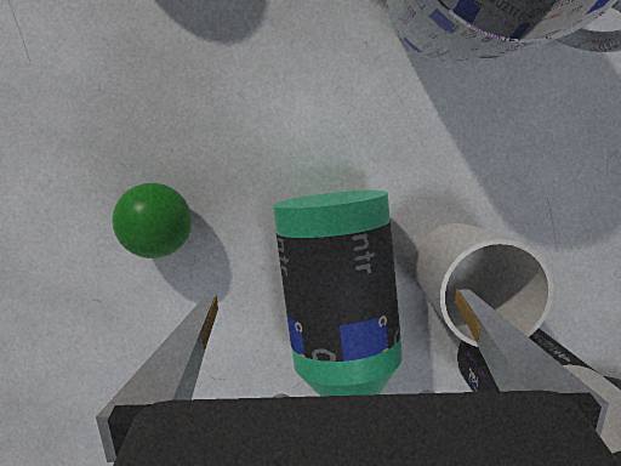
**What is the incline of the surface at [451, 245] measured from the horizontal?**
89°

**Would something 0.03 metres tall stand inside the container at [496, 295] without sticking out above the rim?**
Yes

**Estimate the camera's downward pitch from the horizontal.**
80°

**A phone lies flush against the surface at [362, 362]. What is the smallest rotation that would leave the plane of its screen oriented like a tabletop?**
11°

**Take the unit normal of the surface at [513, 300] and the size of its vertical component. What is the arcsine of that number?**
2°

